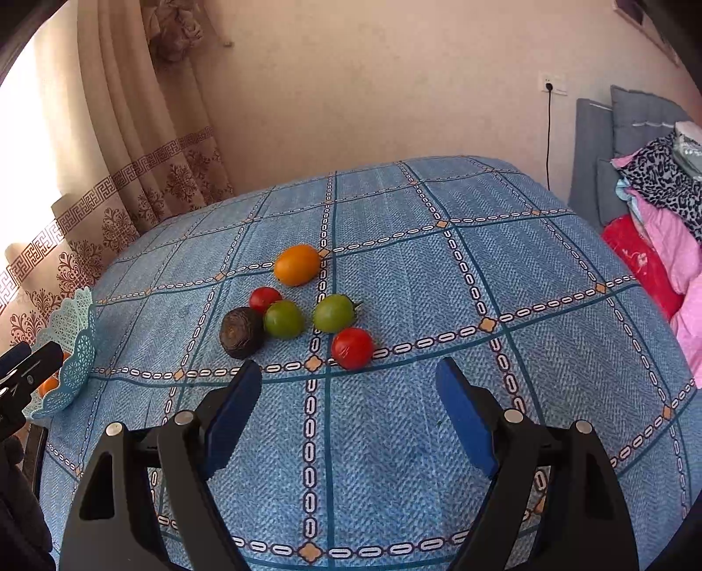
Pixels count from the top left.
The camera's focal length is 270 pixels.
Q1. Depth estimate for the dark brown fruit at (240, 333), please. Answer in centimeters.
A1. 19.0cm

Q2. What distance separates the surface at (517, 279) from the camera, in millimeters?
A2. 192mm

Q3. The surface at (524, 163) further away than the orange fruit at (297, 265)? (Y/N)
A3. Y

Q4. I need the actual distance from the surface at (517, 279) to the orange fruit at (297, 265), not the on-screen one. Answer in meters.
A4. 0.189m

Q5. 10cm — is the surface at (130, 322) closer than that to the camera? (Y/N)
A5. N

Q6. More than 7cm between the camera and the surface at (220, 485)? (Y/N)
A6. Y

